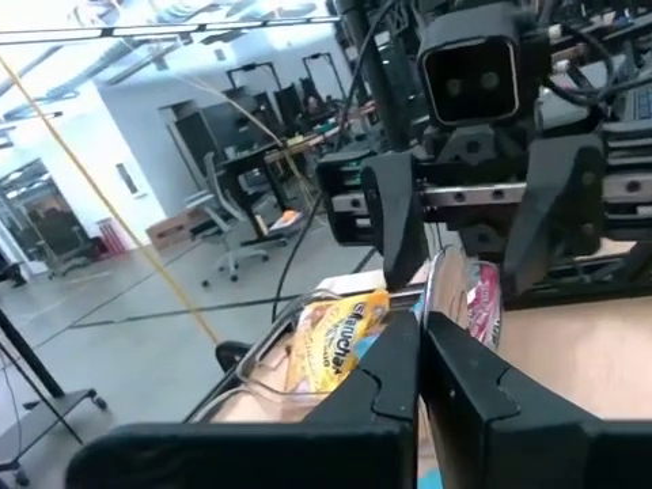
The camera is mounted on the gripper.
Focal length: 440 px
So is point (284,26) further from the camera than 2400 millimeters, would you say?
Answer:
yep
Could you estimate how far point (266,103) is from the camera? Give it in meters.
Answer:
5.187 meters
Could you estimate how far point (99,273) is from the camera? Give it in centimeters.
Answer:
594.7 centimeters
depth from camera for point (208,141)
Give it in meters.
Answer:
4.727 meters
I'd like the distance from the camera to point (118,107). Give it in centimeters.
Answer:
567.7 centimeters
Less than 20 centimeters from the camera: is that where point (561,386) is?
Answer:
nope
